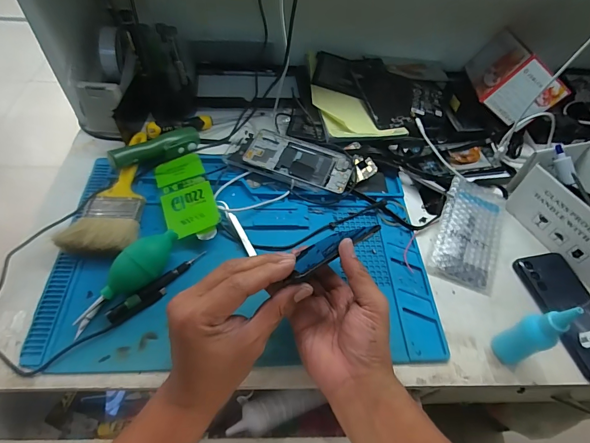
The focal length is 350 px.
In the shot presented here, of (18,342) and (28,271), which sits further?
(28,271)

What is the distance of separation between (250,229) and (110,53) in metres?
0.371

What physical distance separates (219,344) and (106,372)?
0.191 m

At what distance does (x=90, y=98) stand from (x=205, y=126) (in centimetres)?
17.3

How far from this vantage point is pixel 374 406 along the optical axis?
292mm

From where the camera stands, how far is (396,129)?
58.2 cm

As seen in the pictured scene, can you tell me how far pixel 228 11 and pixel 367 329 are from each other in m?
0.578

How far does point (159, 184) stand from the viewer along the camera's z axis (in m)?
0.508

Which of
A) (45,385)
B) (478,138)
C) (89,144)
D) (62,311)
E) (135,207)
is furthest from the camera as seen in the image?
(478,138)

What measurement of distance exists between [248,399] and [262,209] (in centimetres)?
24.6

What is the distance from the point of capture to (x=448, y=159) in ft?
1.886

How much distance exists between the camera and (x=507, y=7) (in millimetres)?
634

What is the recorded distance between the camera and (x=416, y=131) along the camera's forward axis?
0.590 m

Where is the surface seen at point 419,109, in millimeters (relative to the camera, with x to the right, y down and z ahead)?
(226, -202, 626)

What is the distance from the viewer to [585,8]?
0.555 metres

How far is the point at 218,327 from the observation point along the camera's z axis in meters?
0.271

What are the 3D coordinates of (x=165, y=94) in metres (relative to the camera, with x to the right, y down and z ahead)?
(-0.214, -0.210, 0.574)

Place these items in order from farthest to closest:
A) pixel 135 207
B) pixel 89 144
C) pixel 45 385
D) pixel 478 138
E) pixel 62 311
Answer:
1. pixel 478 138
2. pixel 89 144
3. pixel 135 207
4. pixel 62 311
5. pixel 45 385

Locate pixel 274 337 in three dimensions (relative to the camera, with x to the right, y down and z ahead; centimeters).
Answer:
(-2.3, 13.2, 39.5)

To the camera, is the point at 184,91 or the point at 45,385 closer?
the point at 45,385

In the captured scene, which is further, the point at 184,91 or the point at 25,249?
the point at 184,91

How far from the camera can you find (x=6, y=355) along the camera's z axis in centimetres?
37.3

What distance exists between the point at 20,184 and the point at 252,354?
184.0cm
